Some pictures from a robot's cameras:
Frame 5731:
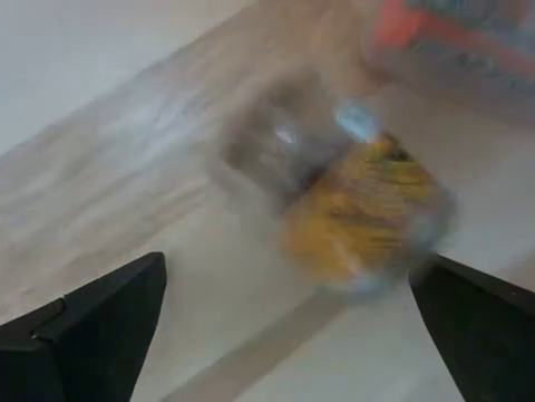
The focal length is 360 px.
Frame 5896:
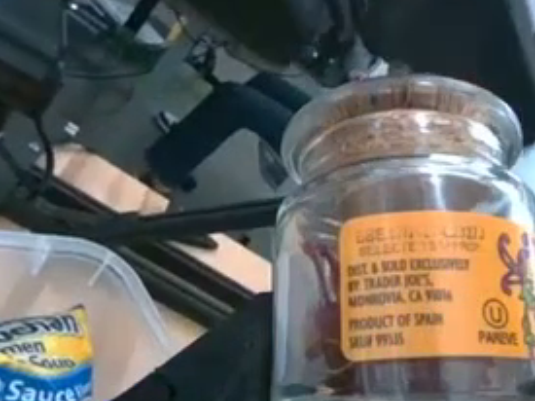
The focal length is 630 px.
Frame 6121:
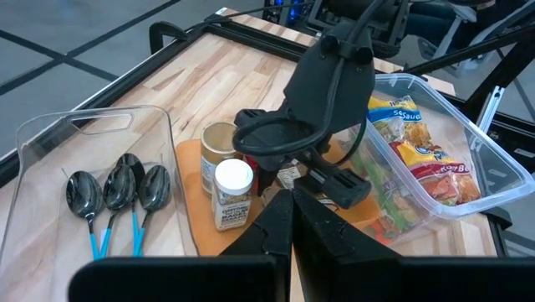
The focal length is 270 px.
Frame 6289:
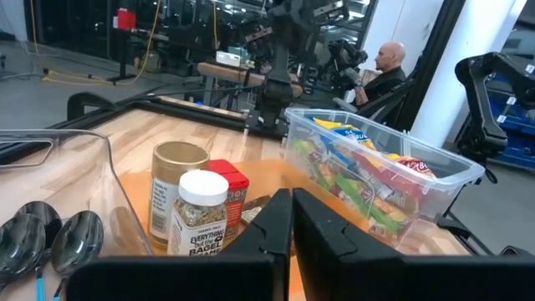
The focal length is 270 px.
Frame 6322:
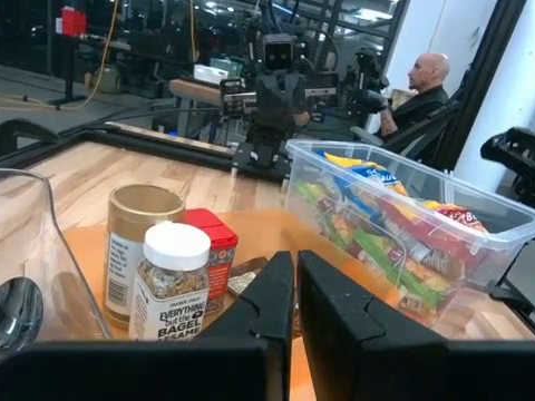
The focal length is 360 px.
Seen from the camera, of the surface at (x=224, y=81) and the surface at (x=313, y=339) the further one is the surface at (x=224, y=81).
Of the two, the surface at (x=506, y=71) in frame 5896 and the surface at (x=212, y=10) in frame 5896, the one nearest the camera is the surface at (x=212, y=10) in frame 5896.
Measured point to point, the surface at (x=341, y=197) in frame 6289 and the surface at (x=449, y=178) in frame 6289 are thirteen centimetres apart.
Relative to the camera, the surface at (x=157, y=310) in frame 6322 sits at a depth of twenty-four centimetres.
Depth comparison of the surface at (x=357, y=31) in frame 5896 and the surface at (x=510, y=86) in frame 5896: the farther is the surface at (x=357, y=31) in frame 5896.
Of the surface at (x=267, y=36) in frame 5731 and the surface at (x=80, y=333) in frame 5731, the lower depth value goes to the surface at (x=80, y=333) in frame 5731.
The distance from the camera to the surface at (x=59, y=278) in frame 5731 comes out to eleven centimetres.
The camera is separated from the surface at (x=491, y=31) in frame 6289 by three hundred thirty-eight centimetres.
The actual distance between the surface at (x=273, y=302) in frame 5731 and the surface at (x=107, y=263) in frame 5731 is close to six centimetres.
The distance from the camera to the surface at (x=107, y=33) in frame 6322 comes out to four hundred nineteen centimetres.
